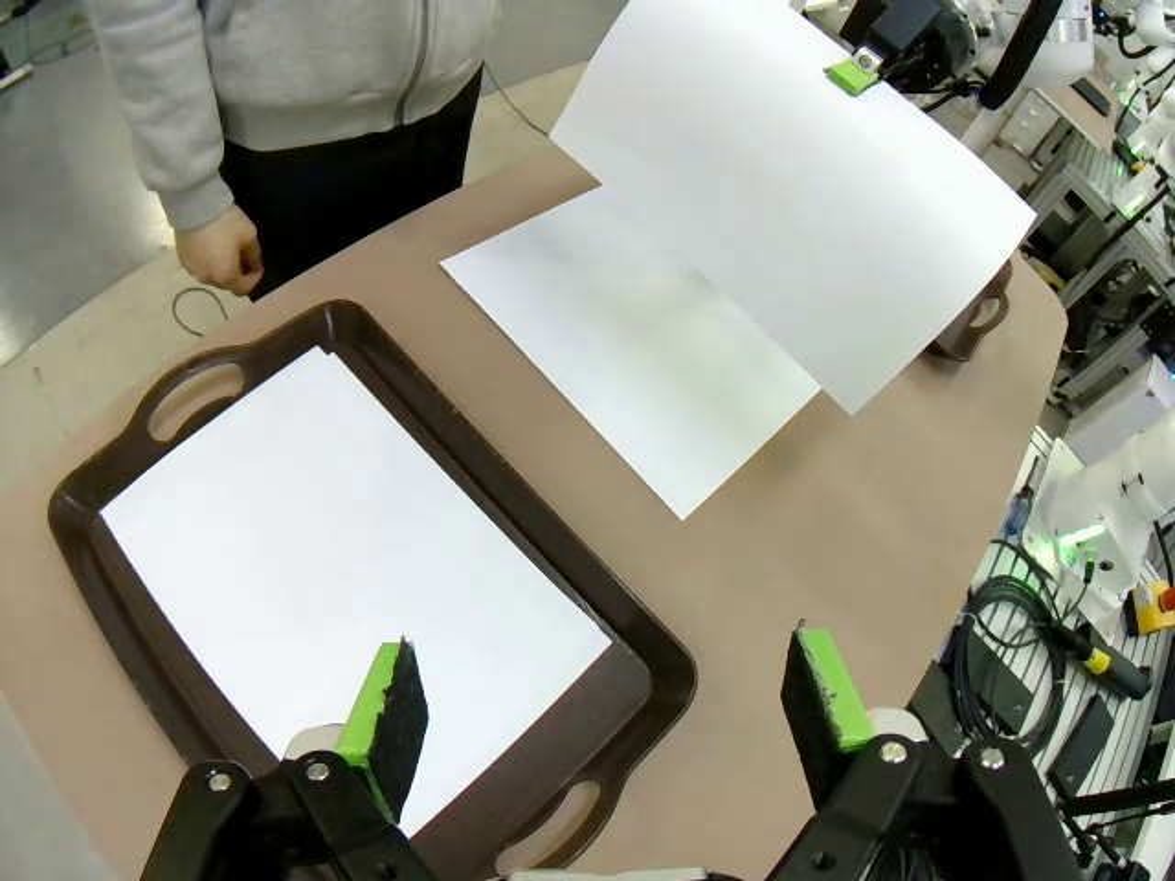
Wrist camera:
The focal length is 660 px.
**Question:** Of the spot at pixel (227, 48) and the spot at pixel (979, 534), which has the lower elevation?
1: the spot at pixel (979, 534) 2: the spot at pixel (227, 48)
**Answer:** 1

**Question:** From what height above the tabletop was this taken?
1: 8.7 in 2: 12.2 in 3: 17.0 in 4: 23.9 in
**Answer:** 3

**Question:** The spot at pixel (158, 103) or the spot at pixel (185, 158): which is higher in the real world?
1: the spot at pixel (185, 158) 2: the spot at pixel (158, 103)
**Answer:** 2

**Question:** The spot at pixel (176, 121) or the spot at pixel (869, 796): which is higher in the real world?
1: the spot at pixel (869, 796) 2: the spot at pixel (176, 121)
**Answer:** 1

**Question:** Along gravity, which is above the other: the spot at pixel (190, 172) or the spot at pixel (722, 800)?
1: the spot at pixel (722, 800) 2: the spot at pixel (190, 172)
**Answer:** 2

